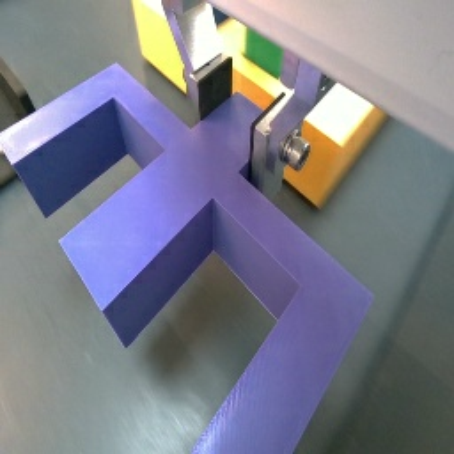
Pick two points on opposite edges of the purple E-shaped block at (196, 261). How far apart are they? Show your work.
Actual size ≈ 7.5 cm
Edges: (107, 315), (279, 212)
Size in pixels = sqrt((279 - 107)^2 + (315 - 212)^2) = 200 px
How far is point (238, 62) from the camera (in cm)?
21.4
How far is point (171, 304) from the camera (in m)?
0.187
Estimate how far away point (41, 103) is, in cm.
27.8
